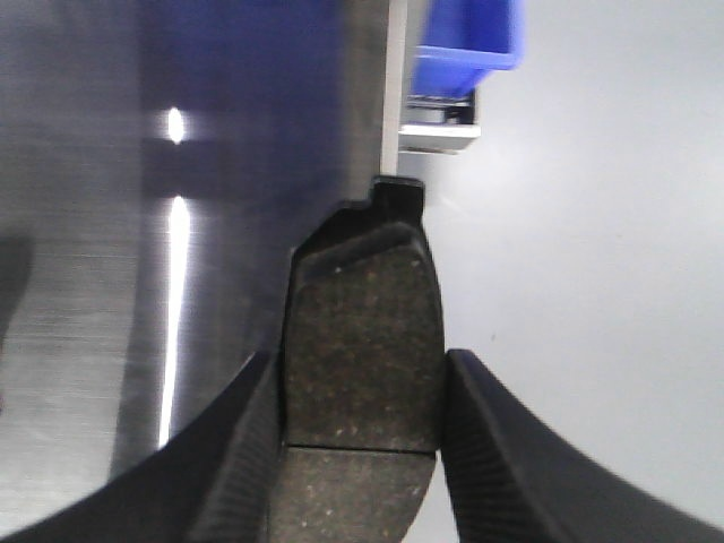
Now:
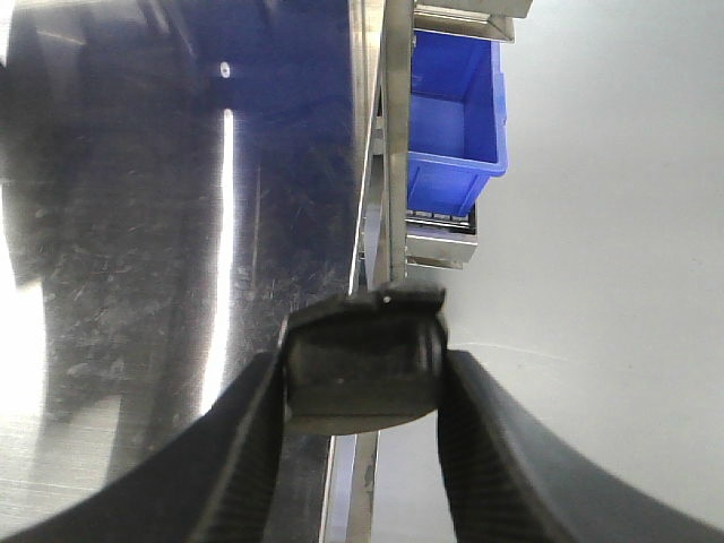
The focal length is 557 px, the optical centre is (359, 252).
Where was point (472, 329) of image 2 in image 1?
[463, 207]
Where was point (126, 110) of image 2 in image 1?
[57, 202]
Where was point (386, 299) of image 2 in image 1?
moved
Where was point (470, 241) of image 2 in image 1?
[467, 133]
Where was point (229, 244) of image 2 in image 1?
hidden
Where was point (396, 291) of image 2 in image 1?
moved
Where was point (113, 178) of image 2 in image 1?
[65, 318]
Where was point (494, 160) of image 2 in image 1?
[505, 49]
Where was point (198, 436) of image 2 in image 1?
on the gripper
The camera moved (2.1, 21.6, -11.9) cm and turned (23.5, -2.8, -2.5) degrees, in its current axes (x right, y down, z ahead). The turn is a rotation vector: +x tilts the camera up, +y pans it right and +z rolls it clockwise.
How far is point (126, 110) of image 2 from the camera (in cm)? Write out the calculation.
Same point in image 1: (57, 202)
Lens distortion: small
Corrected for the turn = (57, 202) rotated by (-23.5, 2.8, 2.5) degrees = (77, 422)
Shift in y = 422 − 110 = 312 px
Pixels from centre = 422 − 252 = 170 px
Depth = (focal length × move down − pixels from centre × move ahead) / shift = (557 × 21.6 − 170 × (-11.9)) / 312 = (12031.2 − (-2023)) / 312 = 14054.2 / 312 = 45.0 cm
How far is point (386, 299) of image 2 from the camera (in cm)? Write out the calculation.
Same point in image 1: it moved, so can't triangulate
Depth by eye ≈ 11.2 cm
